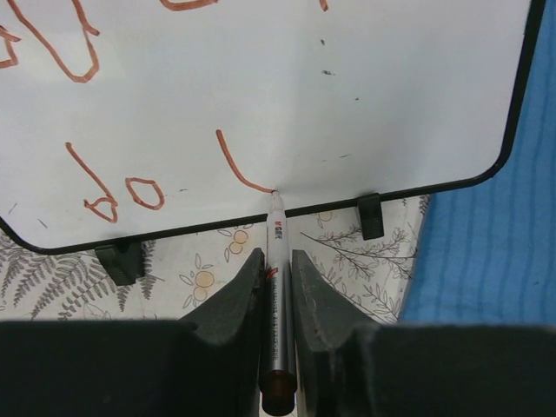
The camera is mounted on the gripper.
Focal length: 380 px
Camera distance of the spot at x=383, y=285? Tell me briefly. 233 mm, roughly.
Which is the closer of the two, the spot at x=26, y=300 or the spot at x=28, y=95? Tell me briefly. The spot at x=28, y=95, it seems.
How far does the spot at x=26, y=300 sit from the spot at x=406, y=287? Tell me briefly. Just about 259 mm.
